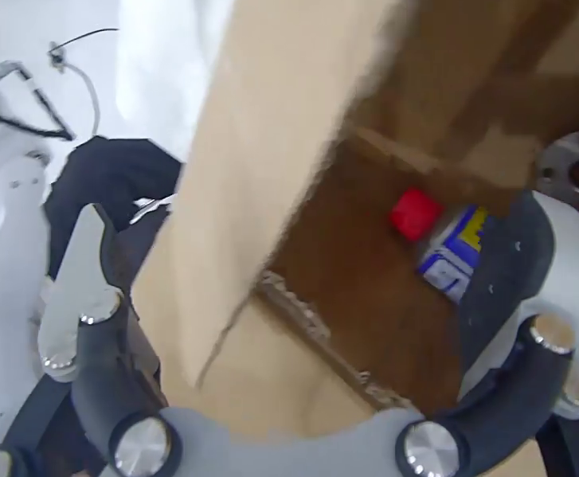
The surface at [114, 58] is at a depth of 1.4 meters.
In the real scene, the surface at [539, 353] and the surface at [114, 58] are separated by 1.7 meters, point to point.
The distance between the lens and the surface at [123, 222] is 0.8 meters.
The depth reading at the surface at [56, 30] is 1.6 meters.
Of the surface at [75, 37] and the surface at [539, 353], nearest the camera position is the surface at [539, 353].
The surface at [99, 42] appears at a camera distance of 1.4 meters.
